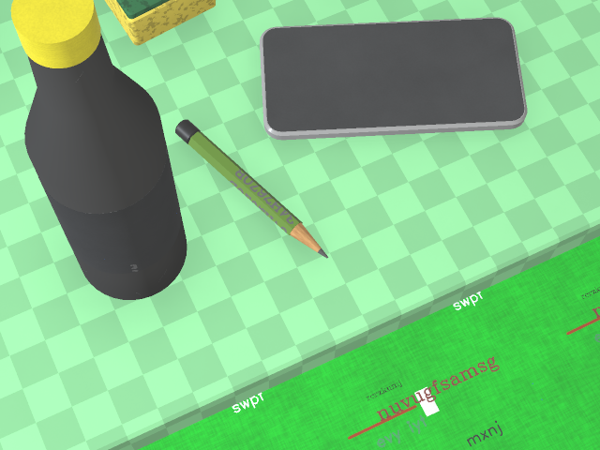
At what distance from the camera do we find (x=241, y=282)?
24.04 inches

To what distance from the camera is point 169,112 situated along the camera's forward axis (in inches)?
25.69

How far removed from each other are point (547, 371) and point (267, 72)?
922mm

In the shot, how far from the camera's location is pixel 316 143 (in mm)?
645

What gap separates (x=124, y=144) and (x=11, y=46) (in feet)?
0.772

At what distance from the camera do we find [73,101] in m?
0.438

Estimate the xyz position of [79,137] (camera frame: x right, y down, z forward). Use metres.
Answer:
(-0.090, -0.036, 0.456)

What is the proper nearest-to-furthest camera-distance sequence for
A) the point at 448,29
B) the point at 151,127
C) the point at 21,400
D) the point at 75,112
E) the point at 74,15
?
the point at 74,15 < the point at 75,112 < the point at 151,127 < the point at 21,400 < the point at 448,29

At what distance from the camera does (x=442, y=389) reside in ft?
4.764

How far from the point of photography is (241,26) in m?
0.677

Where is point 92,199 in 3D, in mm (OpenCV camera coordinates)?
(-90, -11, 486)

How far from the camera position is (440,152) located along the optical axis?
0.644 m

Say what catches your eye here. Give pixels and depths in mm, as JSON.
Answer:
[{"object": "phone", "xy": [391, 78], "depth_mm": 654}]

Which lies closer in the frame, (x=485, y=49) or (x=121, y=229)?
(x=121, y=229)

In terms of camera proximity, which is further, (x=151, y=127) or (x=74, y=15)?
(x=151, y=127)

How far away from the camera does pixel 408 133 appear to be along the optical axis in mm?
646

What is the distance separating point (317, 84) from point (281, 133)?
0.038m

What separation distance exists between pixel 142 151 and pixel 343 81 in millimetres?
203
